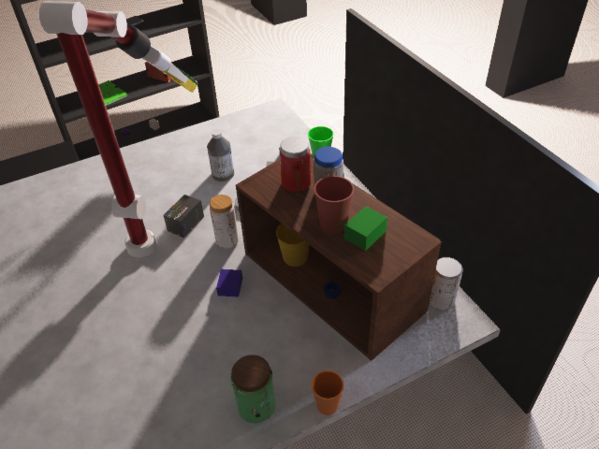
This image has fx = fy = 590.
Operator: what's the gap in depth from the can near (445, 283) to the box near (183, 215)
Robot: The box near (183, 215) sits 0.24m further back.
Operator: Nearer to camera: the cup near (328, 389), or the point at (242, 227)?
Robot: Closer: the cup near (328, 389)
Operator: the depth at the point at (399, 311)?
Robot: The point at (399, 311) sits about 1.27m away.
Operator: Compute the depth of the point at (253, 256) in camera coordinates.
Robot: It's about 1.53m away.
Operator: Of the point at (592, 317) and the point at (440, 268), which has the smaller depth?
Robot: It's the point at (440, 268).
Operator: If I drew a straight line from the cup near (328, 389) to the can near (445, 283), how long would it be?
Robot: About 0.36m.
